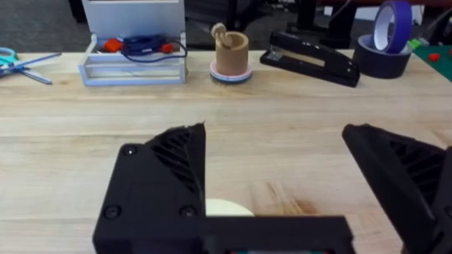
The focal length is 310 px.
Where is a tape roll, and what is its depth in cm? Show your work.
Location: (390, 43)
Opposite edges: (389, 52), (396, 1)
Size in the image = √((396 - 389)² + (52 - 1)²) = 51 px
Real size ≈ 8.5 cm
Depth = focal length · real size / size in the image = 310 · 8.5 / 51 = 51.7 cm
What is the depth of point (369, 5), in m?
1.358
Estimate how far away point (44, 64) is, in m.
0.618
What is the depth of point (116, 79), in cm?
54.7
